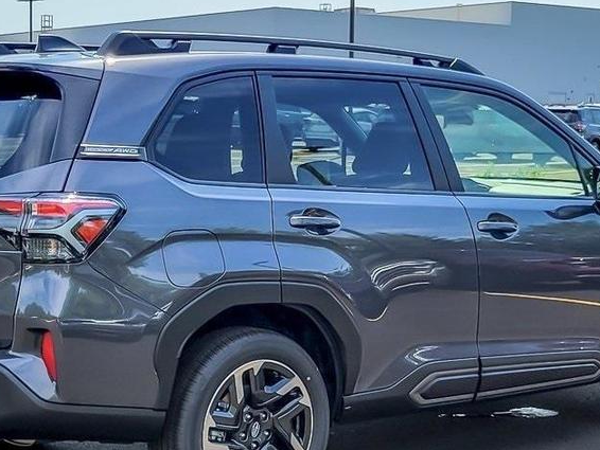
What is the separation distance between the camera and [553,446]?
6159 mm

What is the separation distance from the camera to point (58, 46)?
17.3 ft

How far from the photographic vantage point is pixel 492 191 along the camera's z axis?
5692 mm

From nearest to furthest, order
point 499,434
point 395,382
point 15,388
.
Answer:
point 15,388 → point 395,382 → point 499,434

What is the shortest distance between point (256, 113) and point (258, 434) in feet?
4.18

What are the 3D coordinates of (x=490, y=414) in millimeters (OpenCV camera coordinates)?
(1034, 1031, 6812)

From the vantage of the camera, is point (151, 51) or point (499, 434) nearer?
point (151, 51)

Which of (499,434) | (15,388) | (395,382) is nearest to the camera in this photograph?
(15,388)

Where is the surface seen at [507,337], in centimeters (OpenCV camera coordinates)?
(93, 50, 561)

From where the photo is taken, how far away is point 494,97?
588 centimetres

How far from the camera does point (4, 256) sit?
441 cm

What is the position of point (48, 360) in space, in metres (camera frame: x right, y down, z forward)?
(-0.88, 0.47, 4.37)

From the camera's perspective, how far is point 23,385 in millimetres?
4343

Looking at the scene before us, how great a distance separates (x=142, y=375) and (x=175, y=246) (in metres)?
0.48

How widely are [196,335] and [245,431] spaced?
43cm

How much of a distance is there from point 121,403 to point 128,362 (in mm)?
150

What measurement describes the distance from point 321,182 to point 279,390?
2.84 feet

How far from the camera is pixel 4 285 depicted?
4.41m

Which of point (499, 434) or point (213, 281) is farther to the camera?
point (499, 434)

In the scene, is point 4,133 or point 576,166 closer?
point 4,133

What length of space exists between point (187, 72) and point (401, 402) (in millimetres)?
1642

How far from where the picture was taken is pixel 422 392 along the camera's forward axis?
5.33m

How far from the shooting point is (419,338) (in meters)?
5.27
